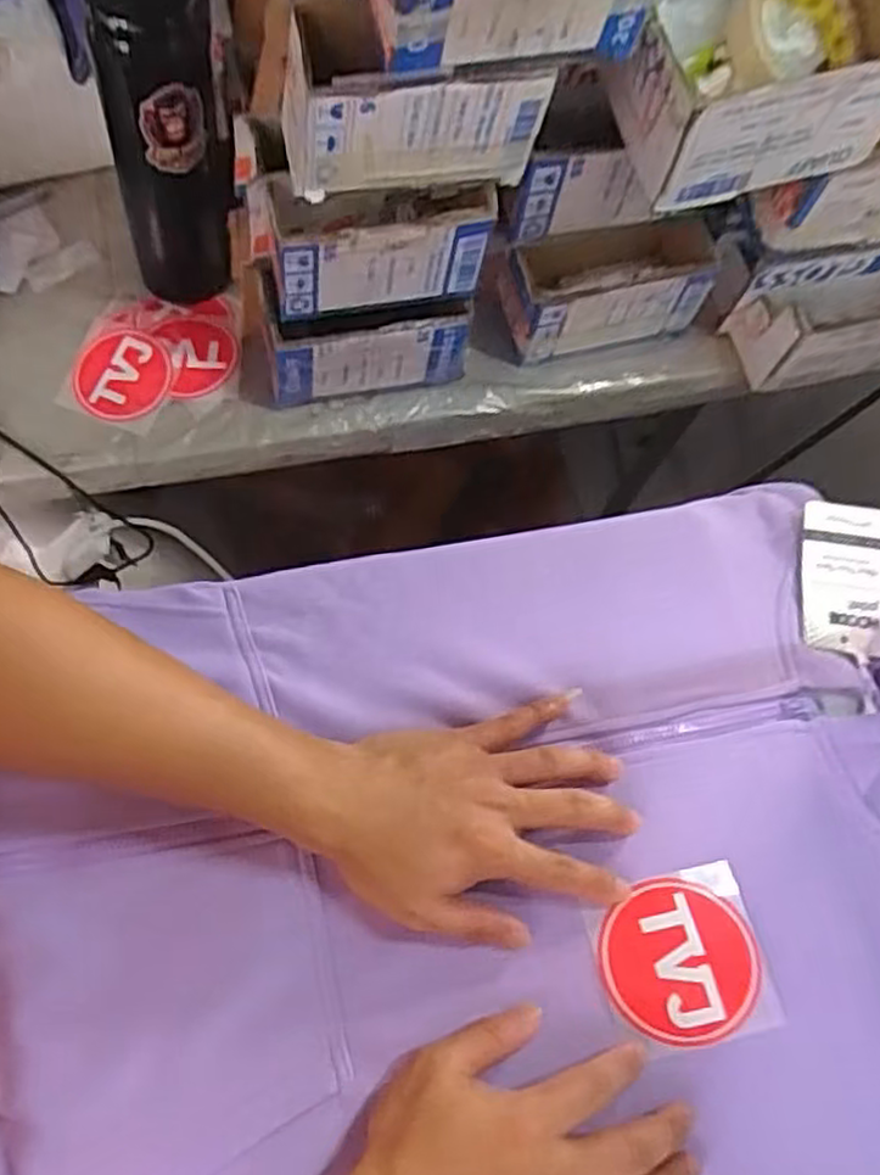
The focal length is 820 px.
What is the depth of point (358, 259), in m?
0.562
